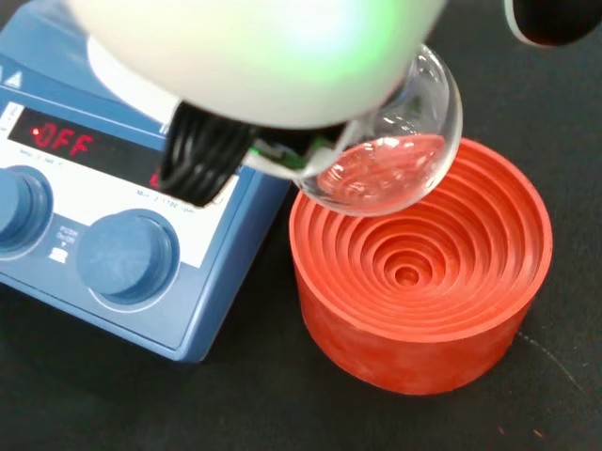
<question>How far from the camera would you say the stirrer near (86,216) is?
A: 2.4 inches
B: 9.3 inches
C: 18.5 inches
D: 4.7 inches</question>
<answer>B</answer>
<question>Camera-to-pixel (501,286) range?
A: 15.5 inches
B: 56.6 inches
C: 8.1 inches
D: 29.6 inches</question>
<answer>C</answer>
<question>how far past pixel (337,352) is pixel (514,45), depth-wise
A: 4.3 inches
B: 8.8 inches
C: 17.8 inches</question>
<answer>A</answer>
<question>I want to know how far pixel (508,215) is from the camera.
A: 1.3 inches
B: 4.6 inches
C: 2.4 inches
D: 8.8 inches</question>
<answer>D</answer>
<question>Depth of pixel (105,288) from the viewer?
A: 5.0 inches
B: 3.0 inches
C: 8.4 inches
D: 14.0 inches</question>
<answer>C</answer>
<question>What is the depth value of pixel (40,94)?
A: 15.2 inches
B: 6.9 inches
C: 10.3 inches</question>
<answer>C</answer>
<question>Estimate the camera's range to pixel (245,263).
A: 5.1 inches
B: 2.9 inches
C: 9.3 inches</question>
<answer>C</answer>
